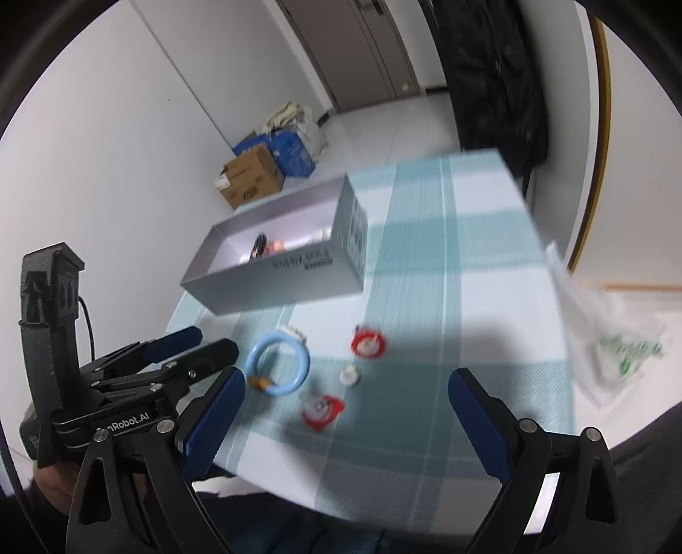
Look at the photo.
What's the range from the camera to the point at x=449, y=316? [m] ~0.173 meters
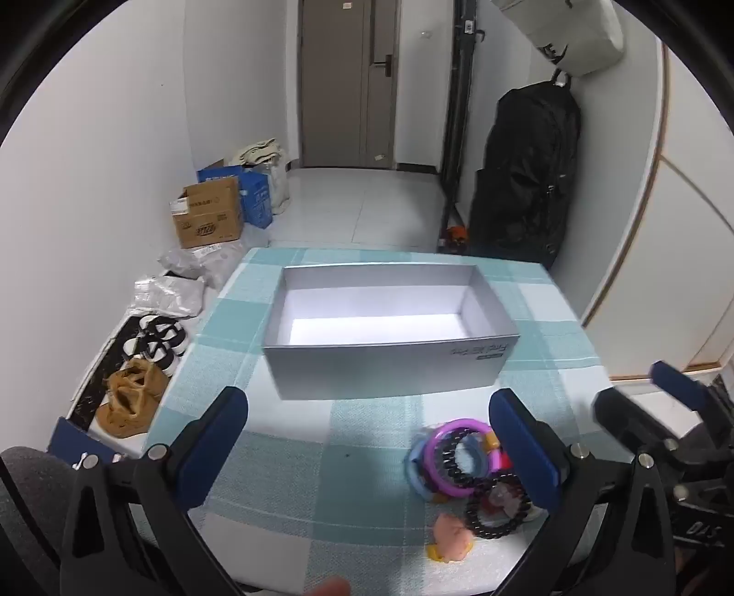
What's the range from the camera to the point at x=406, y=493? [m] ~0.157 meters
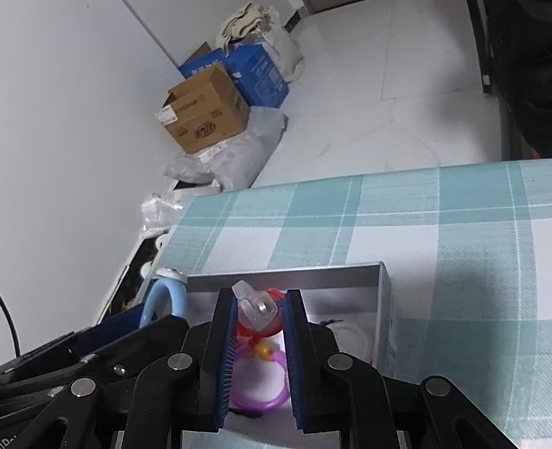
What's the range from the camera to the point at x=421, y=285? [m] ~0.198 meters
